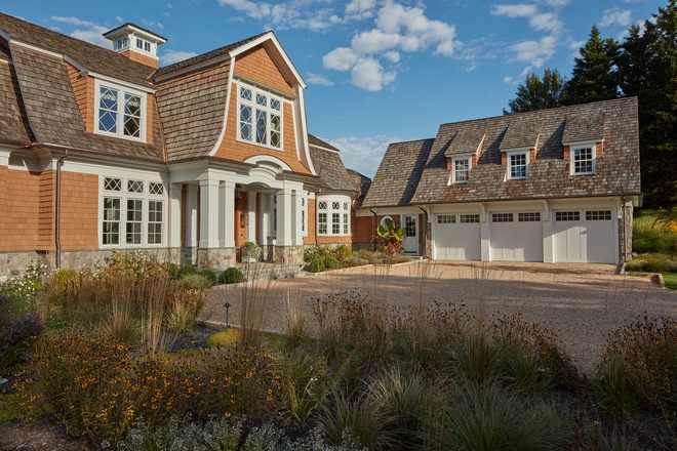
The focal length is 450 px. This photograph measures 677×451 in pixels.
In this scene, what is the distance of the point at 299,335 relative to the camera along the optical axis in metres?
4.88

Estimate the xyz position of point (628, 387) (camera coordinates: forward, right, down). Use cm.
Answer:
(371, 239, 134)

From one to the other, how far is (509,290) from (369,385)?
8377 millimetres

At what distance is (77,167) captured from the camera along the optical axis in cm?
1127

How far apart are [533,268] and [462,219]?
16.6 ft

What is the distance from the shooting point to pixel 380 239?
2391 centimetres

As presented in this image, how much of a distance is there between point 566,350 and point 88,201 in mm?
11219

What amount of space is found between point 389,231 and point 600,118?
33.4 ft

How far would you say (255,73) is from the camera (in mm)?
14562

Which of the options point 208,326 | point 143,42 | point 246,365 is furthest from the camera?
point 143,42

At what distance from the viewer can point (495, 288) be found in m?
11.5

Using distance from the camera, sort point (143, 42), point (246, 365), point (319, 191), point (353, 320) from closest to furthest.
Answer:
point (246, 365) → point (353, 320) → point (143, 42) → point (319, 191)

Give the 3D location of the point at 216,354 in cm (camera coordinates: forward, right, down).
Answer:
(409, -111, 117)

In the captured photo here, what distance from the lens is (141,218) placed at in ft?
42.1

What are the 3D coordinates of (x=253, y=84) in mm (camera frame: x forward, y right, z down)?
(14453, -2724, -4541)

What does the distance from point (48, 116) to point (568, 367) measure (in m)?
12.3

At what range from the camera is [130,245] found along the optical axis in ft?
41.2

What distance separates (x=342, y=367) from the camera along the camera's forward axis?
3.77 meters

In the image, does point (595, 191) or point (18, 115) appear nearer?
point (18, 115)

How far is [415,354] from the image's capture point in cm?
430

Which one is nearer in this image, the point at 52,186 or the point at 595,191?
the point at 52,186

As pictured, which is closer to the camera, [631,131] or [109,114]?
[109,114]

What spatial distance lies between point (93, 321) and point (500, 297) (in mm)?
7948
